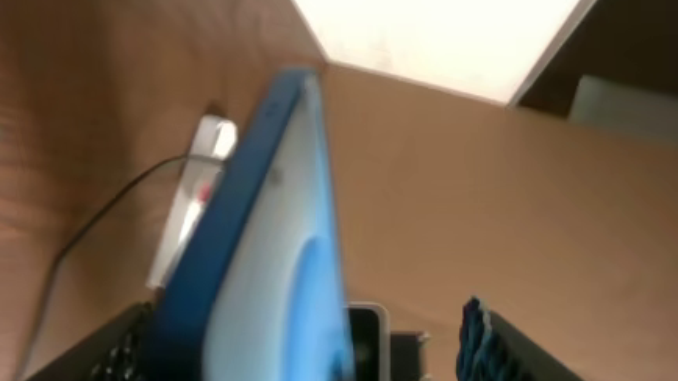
Give me the range from the camera to the surface at (414, 141). [cm] Digits only.
Answer: 93.2
Quick one: depth of the surface at (572, 75) (cm)? Digits only.
Answer: 93.1
I want to know how far the surface at (483, 46) is from the camera. [cm] Digits only.
Answer: 70.5
The surface at (171, 189) or the surface at (628, 188): which one is nearer the camera?
Answer: surface at (171, 189)
Tell me how far it is between the surface at (389, 220) and the surface at (572, 75). [cm] Digits only.
Answer: 42.8
